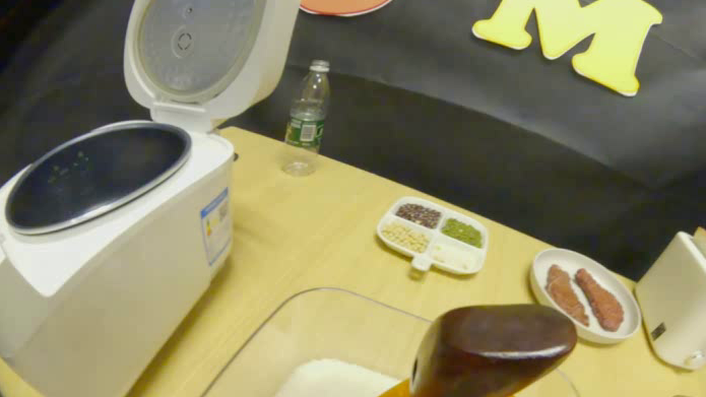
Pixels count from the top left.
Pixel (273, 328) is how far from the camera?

25.8cm

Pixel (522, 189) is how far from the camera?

61.7cm

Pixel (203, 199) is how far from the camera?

23.4cm

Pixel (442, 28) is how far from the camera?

57.2cm

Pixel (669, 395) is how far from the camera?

19.6cm

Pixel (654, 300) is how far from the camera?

34.2cm

